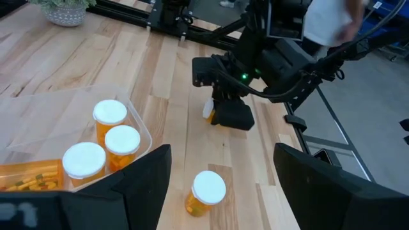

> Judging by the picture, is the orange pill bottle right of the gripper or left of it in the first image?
left
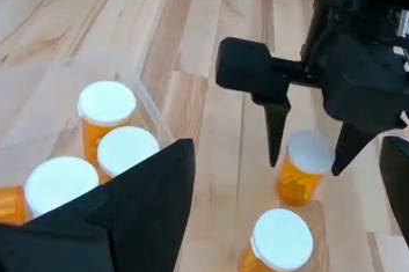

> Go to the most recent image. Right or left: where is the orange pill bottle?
right
